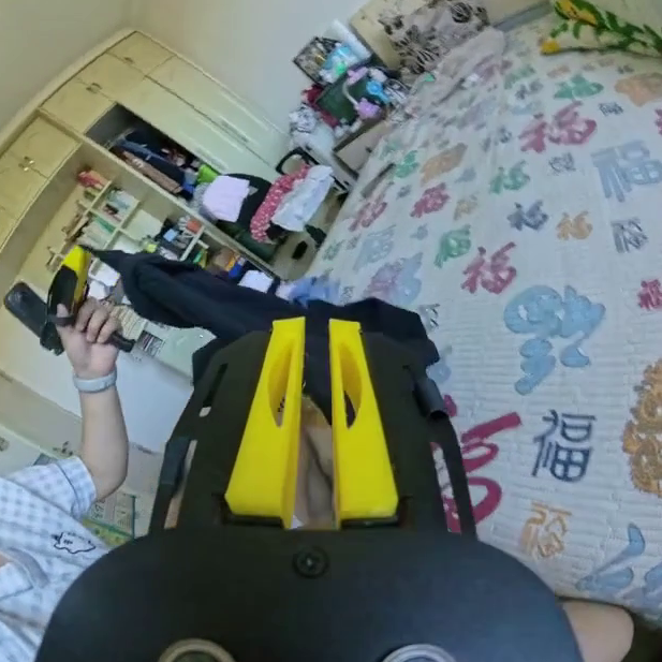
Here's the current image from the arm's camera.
the spot at pixel x=339, y=591 depth estimate: 4.0cm
d(the spot at pixel x=292, y=172, the spot at pixel x=191, y=185): 91.7cm
measured depth of the spot at pixel x=292, y=172: 177.8cm
